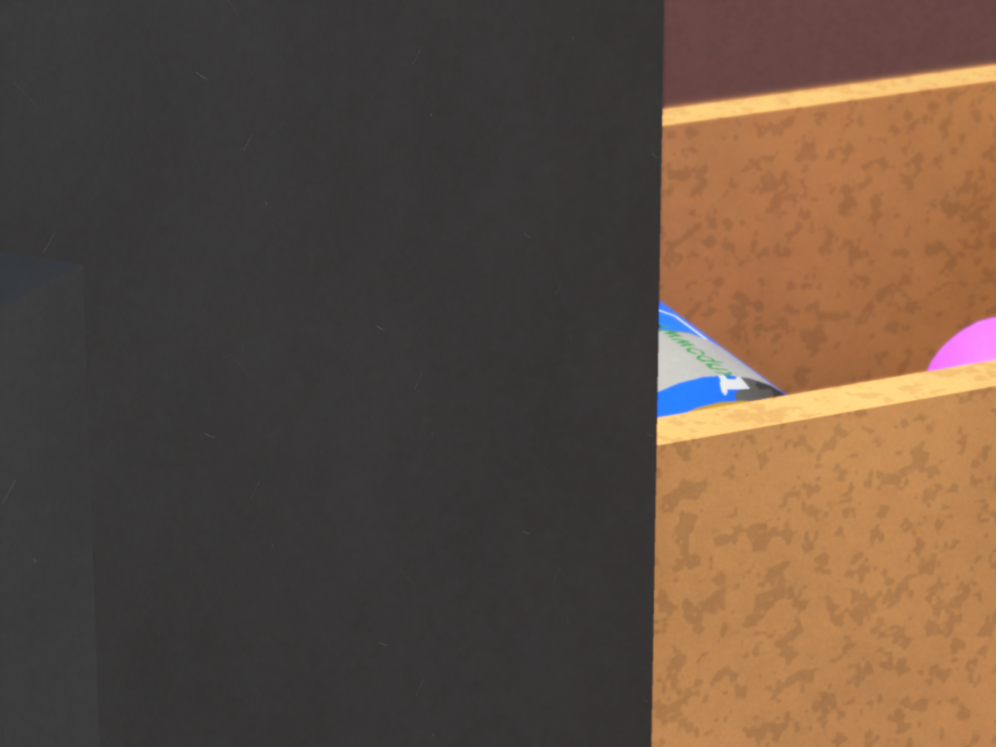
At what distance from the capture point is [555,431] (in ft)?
2.108

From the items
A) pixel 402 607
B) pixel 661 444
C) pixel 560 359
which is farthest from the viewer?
pixel 661 444

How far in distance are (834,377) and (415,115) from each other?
38.1 centimetres

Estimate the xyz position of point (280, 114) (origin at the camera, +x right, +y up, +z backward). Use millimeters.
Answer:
(-31, 36, -537)

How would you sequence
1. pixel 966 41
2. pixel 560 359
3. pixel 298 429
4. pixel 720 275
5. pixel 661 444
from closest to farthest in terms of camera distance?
pixel 298 429
pixel 560 359
pixel 661 444
pixel 720 275
pixel 966 41

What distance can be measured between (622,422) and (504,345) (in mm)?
56

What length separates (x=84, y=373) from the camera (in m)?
0.446

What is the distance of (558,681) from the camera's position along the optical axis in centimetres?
66.0

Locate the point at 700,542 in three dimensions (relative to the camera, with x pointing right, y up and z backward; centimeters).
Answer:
(3.7, -3.1, -70.8)

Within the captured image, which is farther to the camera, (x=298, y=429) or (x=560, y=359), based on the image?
(x=560, y=359)

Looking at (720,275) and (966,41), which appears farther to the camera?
(966,41)

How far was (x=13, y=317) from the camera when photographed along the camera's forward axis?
1.411 ft

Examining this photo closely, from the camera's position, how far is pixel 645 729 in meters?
0.701

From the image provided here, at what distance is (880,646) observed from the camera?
28.93 inches

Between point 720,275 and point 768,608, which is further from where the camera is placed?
point 720,275

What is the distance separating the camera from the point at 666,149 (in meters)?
0.902

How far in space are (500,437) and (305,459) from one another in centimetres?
6.9

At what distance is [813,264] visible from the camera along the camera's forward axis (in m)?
0.930

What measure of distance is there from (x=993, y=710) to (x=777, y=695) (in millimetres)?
51

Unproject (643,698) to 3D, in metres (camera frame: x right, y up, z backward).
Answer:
(0.027, -0.059, -0.697)

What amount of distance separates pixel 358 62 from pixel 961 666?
0.242m

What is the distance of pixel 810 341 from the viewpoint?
3.074 ft

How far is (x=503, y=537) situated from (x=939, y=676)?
14.6 cm
